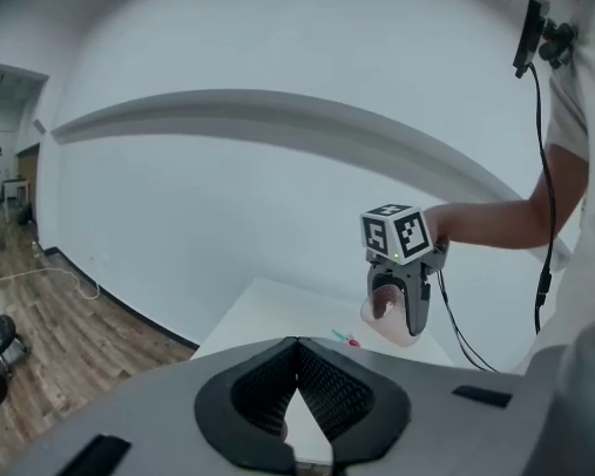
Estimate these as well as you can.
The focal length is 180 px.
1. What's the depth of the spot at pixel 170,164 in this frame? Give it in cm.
80.2 centimetres, roughly.
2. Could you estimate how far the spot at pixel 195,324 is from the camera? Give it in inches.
38.6 inches.
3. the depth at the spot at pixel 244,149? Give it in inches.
About 29.3 inches.
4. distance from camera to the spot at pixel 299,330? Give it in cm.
51.4 centimetres from the camera.
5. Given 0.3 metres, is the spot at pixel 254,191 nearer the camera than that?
No
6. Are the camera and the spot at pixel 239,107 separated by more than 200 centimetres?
No
